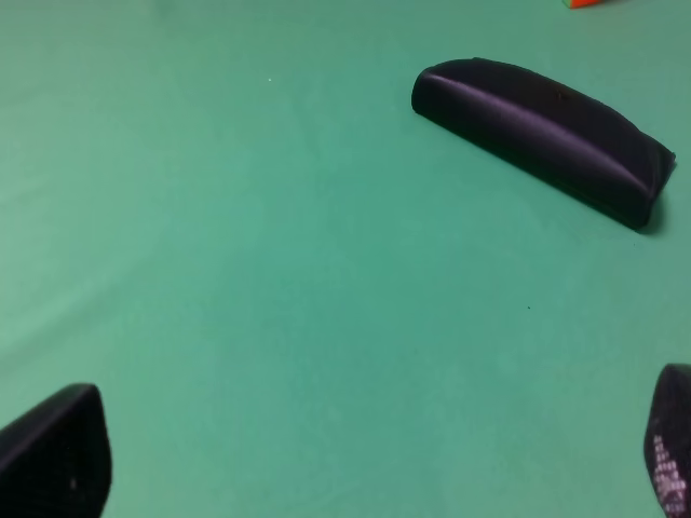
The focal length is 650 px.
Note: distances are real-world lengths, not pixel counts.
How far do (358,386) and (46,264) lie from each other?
21.1 centimetres

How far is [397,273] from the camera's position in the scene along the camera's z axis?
404mm

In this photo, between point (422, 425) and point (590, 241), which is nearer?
point (422, 425)

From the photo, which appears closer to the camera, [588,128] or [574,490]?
[574,490]

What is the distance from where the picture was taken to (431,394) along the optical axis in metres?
0.361

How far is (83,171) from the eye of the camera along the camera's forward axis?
45.5cm

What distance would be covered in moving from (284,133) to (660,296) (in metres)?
0.267

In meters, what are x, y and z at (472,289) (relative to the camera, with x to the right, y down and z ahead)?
(0.077, 0.021, 0.396)

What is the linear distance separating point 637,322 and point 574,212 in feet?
0.269

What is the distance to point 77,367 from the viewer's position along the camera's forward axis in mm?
375

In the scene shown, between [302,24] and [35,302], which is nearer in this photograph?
[35,302]

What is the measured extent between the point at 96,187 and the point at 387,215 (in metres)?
0.197

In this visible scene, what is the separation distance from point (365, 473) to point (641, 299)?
0.192 m

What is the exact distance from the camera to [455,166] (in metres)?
0.449

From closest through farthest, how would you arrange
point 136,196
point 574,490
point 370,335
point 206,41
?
point 574,490, point 370,335, point 136,196, point 206,41

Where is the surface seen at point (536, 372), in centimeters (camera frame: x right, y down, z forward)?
(10.6, 6.5, 36.7)

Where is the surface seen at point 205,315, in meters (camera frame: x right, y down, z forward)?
(-0.082, 0.036, 0.391)

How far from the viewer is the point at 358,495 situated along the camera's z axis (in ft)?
1.093

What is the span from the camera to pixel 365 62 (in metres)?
0.508

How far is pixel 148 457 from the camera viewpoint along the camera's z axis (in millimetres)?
346

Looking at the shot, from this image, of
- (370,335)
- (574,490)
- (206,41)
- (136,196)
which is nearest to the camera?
(574,490)

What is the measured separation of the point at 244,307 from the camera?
0.393m

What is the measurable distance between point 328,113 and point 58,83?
209mm
